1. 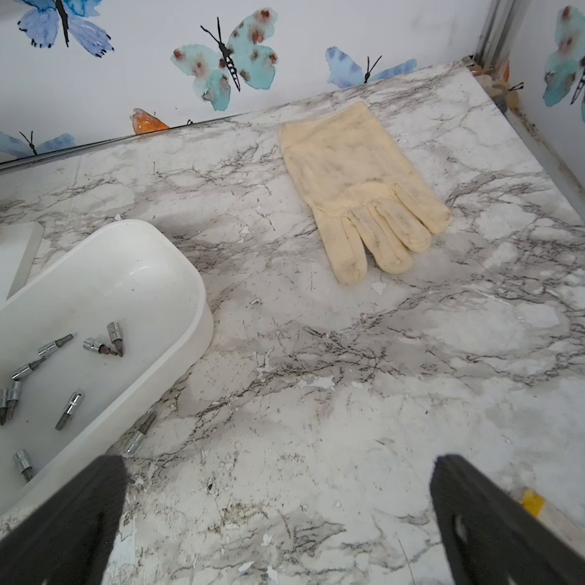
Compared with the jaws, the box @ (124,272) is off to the left.
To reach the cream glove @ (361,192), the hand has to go right.
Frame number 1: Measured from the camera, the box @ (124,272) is 37.8 cm away.
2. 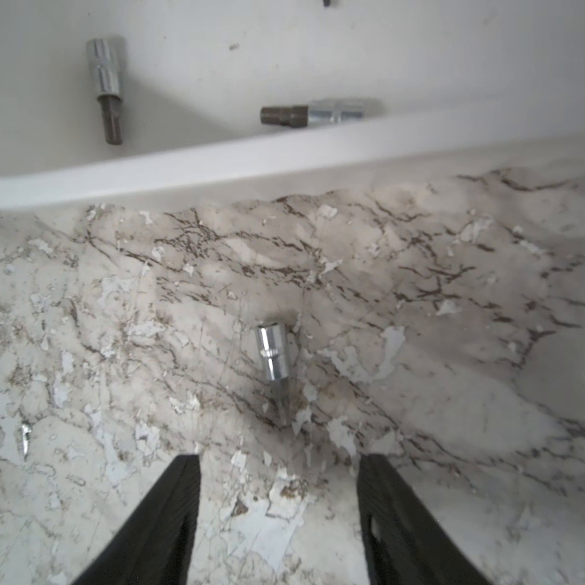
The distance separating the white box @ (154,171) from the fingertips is 8.2 cm.
